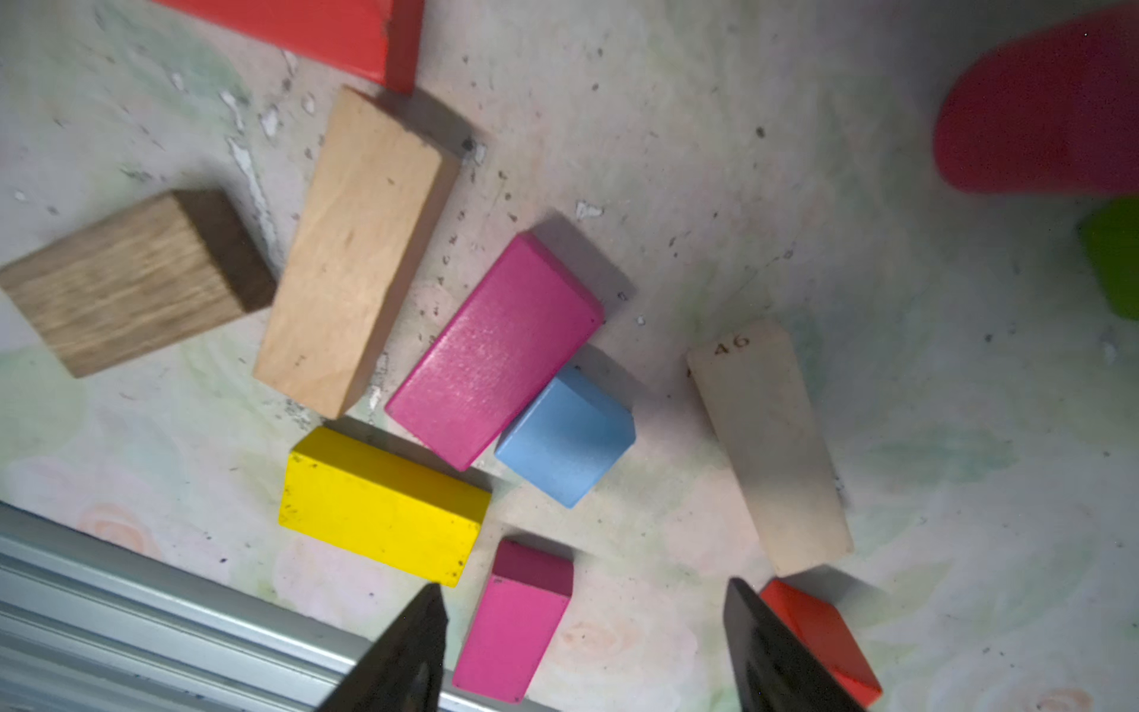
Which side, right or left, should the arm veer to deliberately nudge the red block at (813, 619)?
Right
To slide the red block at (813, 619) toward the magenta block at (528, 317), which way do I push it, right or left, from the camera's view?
Left
